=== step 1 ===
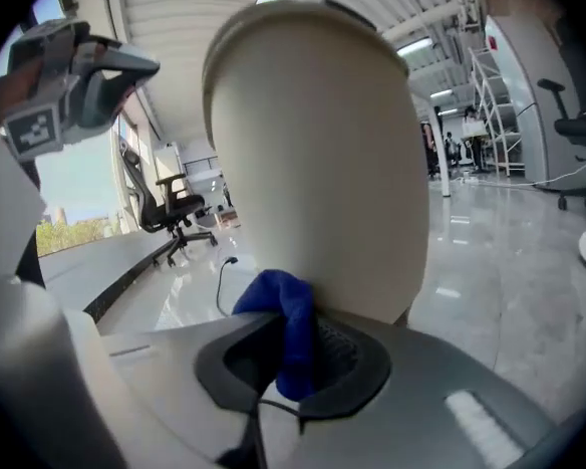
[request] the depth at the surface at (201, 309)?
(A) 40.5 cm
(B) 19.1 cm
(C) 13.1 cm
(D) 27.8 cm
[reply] A
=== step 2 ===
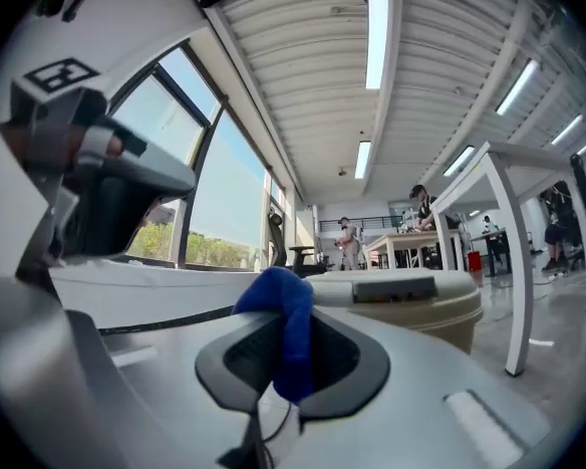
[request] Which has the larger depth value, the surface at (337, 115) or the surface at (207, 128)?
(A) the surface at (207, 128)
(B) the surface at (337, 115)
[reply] B
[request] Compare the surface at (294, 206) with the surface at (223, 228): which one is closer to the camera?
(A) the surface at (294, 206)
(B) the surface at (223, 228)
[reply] B
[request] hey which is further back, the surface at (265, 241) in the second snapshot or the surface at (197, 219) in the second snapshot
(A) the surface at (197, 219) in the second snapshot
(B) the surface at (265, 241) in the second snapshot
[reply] B
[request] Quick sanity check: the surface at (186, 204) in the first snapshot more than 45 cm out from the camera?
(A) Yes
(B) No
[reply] A
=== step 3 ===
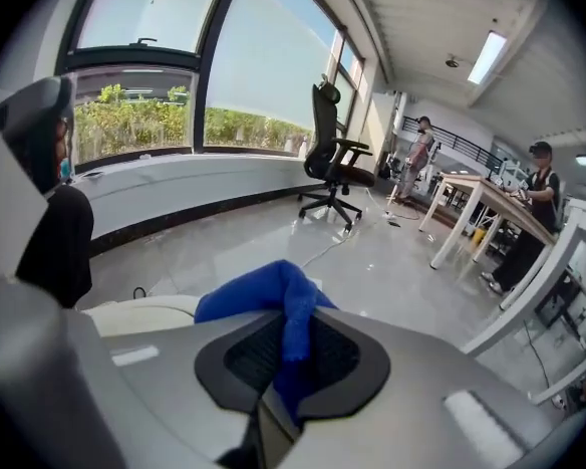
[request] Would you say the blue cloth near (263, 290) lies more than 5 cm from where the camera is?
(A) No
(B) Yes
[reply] B
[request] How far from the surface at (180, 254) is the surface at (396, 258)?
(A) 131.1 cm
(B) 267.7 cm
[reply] A
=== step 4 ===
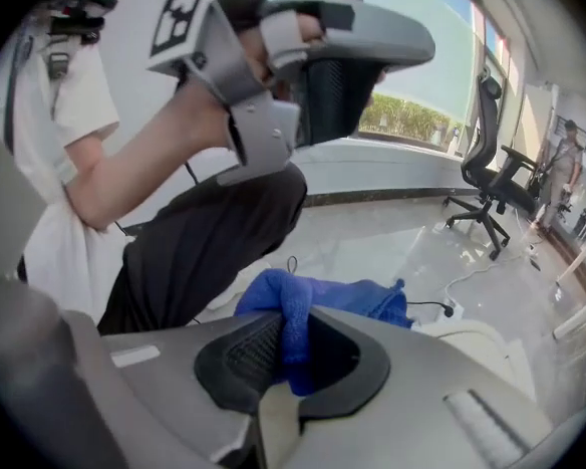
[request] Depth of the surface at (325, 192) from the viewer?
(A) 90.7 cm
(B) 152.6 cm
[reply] A
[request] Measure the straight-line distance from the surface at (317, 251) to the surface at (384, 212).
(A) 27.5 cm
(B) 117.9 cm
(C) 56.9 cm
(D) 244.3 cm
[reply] C
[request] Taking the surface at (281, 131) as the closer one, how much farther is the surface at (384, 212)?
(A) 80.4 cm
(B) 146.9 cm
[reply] A
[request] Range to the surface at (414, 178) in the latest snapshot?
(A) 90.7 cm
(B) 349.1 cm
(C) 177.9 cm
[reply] A
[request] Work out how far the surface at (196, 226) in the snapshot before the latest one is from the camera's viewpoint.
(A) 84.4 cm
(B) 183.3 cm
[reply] A
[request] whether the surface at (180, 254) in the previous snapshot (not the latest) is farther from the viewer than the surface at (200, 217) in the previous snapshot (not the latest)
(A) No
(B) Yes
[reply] A
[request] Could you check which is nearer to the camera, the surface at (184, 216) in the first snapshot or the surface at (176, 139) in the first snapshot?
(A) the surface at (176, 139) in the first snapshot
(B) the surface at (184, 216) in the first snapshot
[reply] B
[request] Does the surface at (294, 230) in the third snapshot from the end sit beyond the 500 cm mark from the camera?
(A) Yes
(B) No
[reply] B
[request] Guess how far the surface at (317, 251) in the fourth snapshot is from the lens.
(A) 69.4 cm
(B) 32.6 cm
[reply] A
